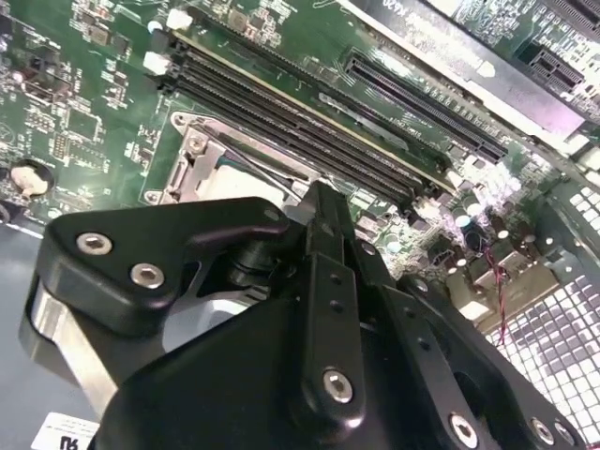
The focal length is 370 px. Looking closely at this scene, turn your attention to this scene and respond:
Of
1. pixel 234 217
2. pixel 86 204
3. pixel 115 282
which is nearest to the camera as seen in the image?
pixel 115 282

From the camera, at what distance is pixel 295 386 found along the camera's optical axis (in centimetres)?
6.2

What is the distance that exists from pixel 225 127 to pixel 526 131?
13.5 centimetres

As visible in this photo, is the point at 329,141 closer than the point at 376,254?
No

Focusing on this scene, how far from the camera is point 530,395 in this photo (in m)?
0.085

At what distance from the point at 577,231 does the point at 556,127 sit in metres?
0.100

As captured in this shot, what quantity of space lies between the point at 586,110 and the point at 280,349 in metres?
0.187

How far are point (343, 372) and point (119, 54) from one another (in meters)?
0.175

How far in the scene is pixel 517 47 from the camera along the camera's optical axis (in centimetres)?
15.8

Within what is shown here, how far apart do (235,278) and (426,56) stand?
0.264 feet

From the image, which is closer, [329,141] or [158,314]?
[158,314]

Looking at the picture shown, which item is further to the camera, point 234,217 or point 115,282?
point 234,217

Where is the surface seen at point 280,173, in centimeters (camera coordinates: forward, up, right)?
(20.1, 2.7, -1.0)

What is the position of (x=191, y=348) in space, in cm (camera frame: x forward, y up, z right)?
(6.6, -2.2, -1.9)

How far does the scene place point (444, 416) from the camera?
6.5 cm

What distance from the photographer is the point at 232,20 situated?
0.158m

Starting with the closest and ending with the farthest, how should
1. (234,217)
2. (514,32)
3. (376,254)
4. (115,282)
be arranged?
(115,282) < (234,217) < (376,254) < (514,32)

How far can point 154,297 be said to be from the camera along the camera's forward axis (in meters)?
0.067

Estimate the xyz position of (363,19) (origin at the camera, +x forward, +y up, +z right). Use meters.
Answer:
(0.094, 0.052, 0.017)

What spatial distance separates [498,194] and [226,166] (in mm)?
151

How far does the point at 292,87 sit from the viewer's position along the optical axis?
0.154 m

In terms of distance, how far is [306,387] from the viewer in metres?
0.060

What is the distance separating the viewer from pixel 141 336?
0.070 metres
